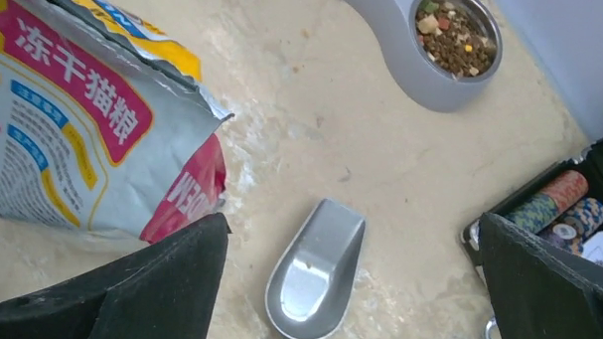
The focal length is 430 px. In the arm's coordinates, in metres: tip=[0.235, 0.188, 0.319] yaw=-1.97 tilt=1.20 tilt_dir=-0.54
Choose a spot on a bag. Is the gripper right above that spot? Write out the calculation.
Bag: at (56, 125)
Spot straight below the gripper: (239, 303)
Error right in the image ≈ -0.122 m
Error up in the image ≈ 0.069 m
Image right, in the arm's axes = (cos(yaw), sin(yaw)) = (cos(-1.97), sin(-1.97)) = (-0.389, -0.921)
Image up, in the arm's axes = (-sin(yaw), cos(yaw)) = (0.921, -0.389)
Move = error right × image right + error up × image up = -0.122 × (-0.389, -0.921) + 0.069 × (0.921, -0.389) = (0.111, 0.086) m
Target = tip + move = (0.235, 0.188) + (0.111, 0.086) = (0.346, 0.274) m
Length of the move = √(0.111² + 0.086²) = 0.140 m
Lined up (within 0.02 m)? 0.140 ≥ 0.02, so no
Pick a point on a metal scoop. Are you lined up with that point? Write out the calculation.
Metal scoop: at (316, 275)
Spot straight below the gripper: (239, 303)
Error right in the image ≈ 0.074 m
Error up in the image ≈ 0.029 m
Image right, in the arm's axes = (cos(yaw), sin(yaw)) = (cos(-1.97), sin(-1.97)) = (-0.389, -0.921)
Image up, in the arm's axes = (-sin(yaw), cos(yaw)) = (0.921, -0.389)
Move = error right × image right + error up × image up = 0.074 × (-0.389, -0.921) + 0.029 × (0.921, -0.389) = (-0.002, -0.079) m
Target = tip + move = (0.235, 0.188) + (-0.002, -0.079) = (0.233, 0.109) m
Length of the move = √((-0.002)² + (-0.079)²) = 0.079 m
Lined up (within 0.02 m)? 0.079 ≥ 0.02, so no
